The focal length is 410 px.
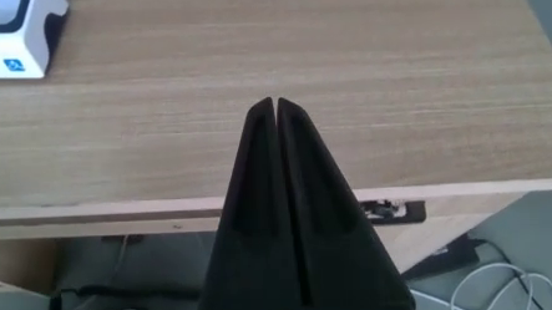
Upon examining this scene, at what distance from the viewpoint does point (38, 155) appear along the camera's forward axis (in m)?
0.360

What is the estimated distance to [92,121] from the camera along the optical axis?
377mm

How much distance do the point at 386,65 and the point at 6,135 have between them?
1.250 ft

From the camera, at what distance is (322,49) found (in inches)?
16.67

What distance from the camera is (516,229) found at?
1127 millimetres

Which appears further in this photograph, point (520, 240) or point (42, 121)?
point (520, 240)

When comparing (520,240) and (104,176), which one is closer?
(104,176)

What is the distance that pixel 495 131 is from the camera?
1.305ft

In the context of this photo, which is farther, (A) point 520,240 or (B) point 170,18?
(A) point 520,240

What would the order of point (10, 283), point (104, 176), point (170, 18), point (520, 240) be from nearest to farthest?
point (104, 176) → point (170, 18) → point (10, 283) → point (520, 240)

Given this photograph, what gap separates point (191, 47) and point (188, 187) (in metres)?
0.155

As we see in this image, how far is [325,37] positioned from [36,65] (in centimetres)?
29.7

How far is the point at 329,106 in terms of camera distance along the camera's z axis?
1.300 ft

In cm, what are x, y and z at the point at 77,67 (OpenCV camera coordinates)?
(-20.7, -9.1, 40.2)

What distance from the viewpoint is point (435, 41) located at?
0.435 metres

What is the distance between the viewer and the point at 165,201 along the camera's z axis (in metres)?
0.353

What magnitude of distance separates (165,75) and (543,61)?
38.8cm

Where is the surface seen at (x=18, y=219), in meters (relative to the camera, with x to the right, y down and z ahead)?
(-0.247, 0.062, 0.370)

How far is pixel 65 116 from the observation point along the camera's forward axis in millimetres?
378

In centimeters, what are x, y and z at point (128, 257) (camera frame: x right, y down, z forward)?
(-37.0, 25.6, 100.4)

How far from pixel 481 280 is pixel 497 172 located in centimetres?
81.0

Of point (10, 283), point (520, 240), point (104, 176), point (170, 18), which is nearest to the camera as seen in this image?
point (104, 176)

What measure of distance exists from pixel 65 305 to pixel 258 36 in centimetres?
86.9
